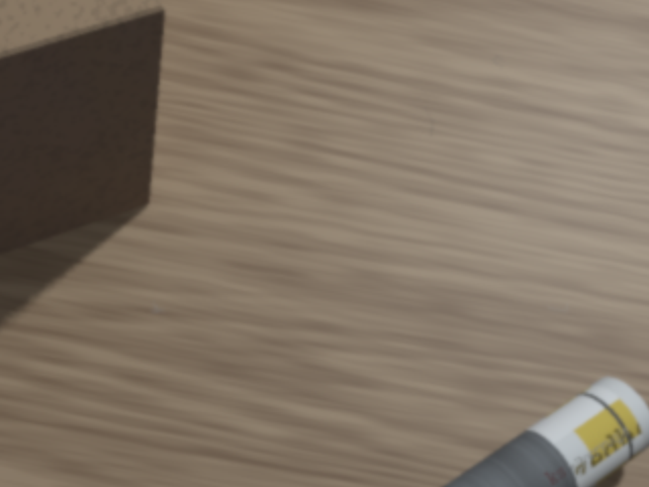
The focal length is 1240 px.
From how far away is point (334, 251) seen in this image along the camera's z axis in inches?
13.44

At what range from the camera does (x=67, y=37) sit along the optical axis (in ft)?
0.834

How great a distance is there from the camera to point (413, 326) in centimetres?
33.5

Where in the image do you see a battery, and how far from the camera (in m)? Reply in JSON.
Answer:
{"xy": [522, 483], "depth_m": 0.298}

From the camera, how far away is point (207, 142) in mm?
350

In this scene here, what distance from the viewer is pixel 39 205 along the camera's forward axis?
310 mm

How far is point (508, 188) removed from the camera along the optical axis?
0.360 metres

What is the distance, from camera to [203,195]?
1.123 feet
